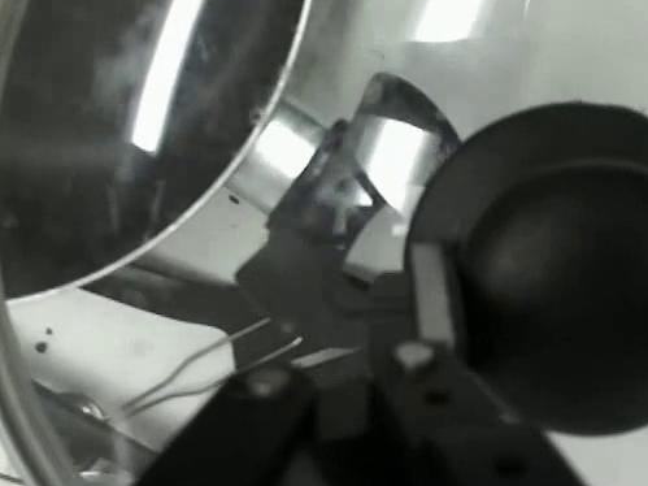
**Question:** From where this photo was taken, how far away is the spot at (143, 398) (metres)?
**Answer:** 0.437 m

**Question:** please estimate depth for the lid seen at (613, 42)
I need it in metres.
**Answer:** 0.359 m

**Question:** Quick one: the spot at (0, 347) nearer the lens than the spot at (208, 356)? Yes or no?
**Answer:** yes

**Question:** The spot at (522, 218) and the spot at (122, 289): which of them is farther from the lens?
**Answer:** the spot at (122, 289)

**Question:** What depth would a depth sensor at the camera report for the spot at (91, 420) (metres)?
**Answer:** 0.438 m

